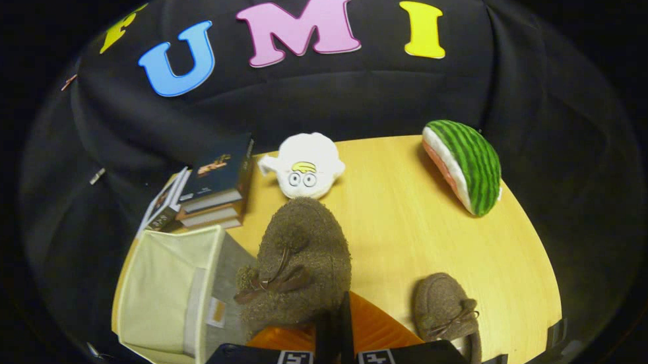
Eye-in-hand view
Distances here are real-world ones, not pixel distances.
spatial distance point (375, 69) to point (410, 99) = 0.19 m
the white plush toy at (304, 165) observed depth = 0.47 m
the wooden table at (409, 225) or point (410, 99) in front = the wooden table at (409, 225)
